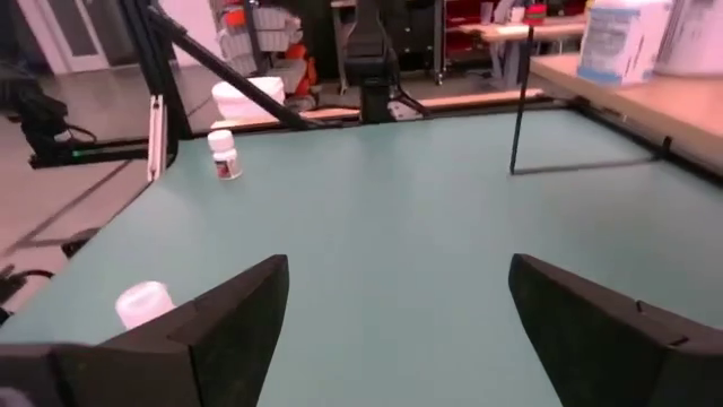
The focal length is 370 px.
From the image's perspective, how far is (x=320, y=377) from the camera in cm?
25.3

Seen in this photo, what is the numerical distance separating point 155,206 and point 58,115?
0.357 metres

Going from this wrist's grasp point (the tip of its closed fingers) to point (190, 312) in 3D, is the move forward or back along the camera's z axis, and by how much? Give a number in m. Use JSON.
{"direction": "back", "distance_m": 0.041}

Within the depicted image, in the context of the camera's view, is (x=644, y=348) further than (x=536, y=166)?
No

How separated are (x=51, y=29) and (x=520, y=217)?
5734mm

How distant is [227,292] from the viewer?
0.077 meters

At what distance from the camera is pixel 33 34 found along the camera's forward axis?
4185mm

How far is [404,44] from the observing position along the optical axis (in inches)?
151.71

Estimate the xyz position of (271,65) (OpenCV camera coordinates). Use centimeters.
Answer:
(-67.8, -103.6, 268.4)

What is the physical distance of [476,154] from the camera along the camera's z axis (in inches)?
21.16

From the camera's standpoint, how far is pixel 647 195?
0.413 metres

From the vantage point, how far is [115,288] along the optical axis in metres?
0.348

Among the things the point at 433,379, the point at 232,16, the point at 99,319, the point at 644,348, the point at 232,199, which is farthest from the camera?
the point at 232,16

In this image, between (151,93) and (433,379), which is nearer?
(433,379)

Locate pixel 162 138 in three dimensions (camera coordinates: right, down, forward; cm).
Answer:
(-33.0, -10.9, 59.3)

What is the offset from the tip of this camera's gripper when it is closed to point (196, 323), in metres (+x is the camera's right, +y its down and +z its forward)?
(-0.040, 0.002, -0.045)

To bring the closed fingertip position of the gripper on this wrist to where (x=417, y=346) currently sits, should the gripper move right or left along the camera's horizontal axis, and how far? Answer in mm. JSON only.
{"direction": "right", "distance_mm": 29}

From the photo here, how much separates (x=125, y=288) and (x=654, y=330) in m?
0.403

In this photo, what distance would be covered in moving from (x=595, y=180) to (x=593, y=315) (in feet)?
1.481

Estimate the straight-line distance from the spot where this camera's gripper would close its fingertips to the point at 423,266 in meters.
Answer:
0.241

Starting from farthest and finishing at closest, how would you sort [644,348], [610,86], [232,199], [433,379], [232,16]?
[232,16] > [232,199] > [610,86] > [433,379] > [644,348]

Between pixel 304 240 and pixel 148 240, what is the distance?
7.32 inches

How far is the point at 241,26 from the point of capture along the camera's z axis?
2.329m

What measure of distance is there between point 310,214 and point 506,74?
111.22 inches

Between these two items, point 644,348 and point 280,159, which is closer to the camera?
point 644,348

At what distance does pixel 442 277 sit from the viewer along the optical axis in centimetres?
32.7

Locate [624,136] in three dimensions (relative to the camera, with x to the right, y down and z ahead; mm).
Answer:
(397, -105, 550)
